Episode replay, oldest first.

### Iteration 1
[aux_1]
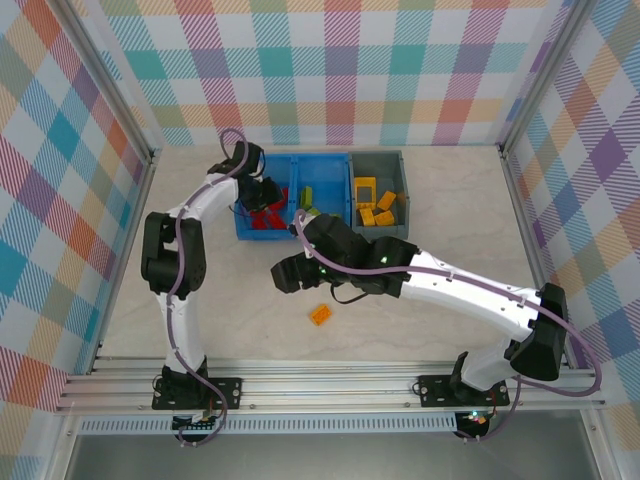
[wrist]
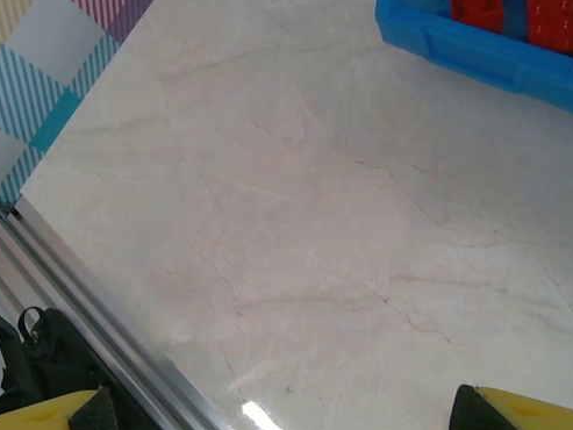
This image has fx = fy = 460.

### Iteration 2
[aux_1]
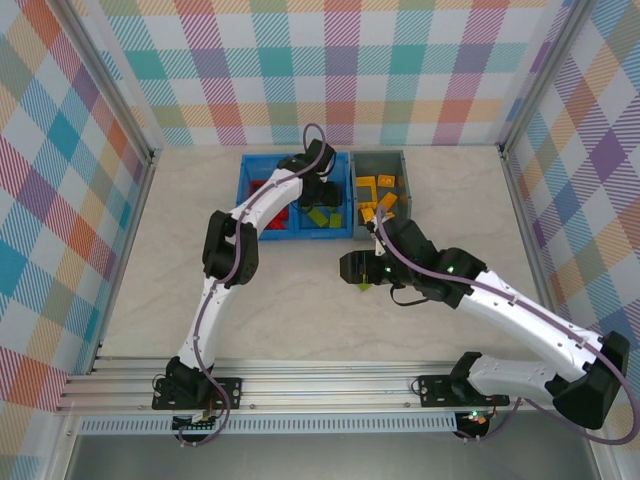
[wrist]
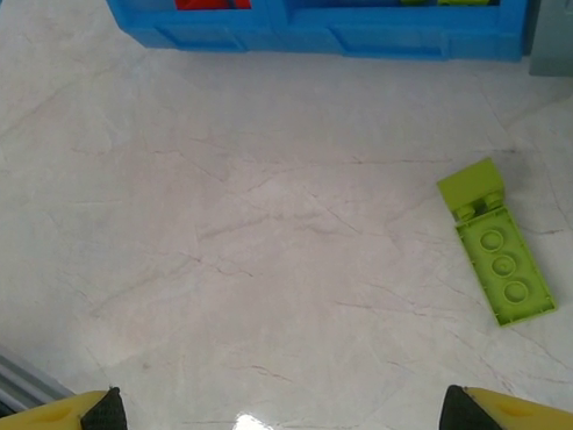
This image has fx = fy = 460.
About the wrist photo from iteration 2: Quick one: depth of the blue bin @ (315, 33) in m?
about 0.303 m

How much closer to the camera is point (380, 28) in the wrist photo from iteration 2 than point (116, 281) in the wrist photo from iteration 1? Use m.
0.152 m

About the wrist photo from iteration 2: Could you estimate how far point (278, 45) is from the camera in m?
about 0.336 m

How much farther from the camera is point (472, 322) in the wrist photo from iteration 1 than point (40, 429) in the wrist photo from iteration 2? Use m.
0.233 m

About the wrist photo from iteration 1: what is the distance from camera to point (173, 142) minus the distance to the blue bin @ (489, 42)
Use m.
about 0.158 m

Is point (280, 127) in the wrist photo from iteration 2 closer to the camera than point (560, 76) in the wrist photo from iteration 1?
no

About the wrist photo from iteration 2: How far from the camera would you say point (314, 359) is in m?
about 0.306 m

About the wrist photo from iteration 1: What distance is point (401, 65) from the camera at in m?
about 0.386 m

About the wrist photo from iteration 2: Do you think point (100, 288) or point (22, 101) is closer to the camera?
point (100, 288)

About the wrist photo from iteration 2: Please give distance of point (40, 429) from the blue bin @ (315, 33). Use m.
about 0.285 m

